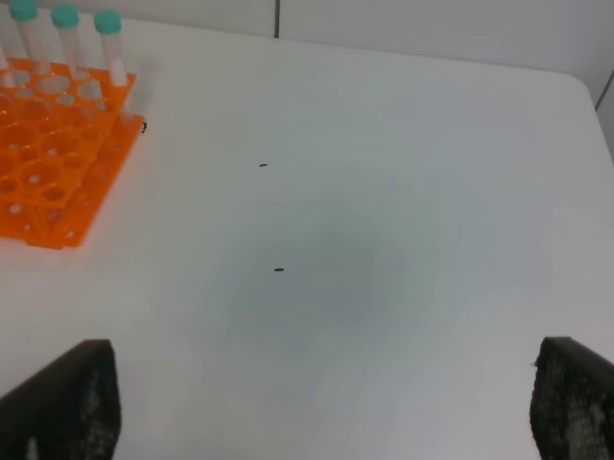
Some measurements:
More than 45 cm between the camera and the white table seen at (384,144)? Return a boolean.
true
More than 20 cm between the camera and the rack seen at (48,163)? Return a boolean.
true
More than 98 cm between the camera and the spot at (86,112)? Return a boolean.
false
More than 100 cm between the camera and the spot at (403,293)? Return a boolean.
false
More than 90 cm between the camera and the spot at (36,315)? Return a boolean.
false
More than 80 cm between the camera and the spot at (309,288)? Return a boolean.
false
